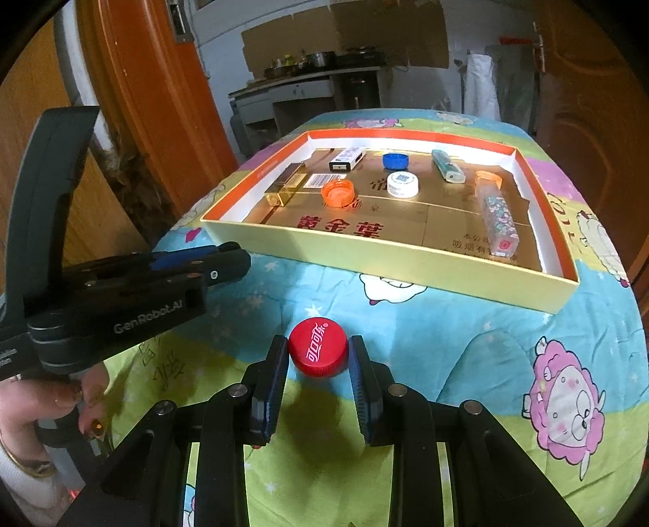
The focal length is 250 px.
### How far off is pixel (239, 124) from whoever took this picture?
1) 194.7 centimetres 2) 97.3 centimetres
1

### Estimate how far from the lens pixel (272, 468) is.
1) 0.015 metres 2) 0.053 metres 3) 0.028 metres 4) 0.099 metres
4

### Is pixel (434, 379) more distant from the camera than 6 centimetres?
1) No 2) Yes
2

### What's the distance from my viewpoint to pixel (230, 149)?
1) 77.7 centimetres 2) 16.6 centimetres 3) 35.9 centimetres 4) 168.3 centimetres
3

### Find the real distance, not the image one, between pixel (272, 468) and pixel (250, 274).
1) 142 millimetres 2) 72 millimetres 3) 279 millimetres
1

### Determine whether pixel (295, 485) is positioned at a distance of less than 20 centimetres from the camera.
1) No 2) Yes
2

